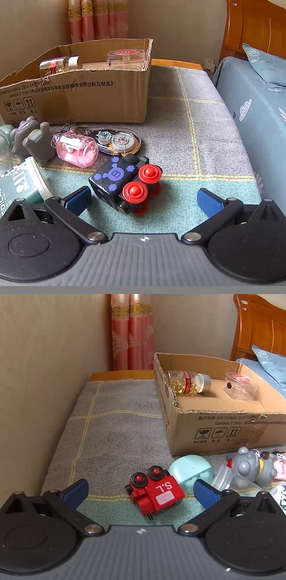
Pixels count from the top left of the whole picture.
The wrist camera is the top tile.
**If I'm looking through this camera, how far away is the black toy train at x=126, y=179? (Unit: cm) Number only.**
13.1

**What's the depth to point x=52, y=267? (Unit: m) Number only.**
0.034

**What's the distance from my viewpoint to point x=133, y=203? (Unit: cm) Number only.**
11.7

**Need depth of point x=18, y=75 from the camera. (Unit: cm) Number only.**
22.9

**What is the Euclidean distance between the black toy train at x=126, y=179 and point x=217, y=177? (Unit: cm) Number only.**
10.1

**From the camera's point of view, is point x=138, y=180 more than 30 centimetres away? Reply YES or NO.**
NO

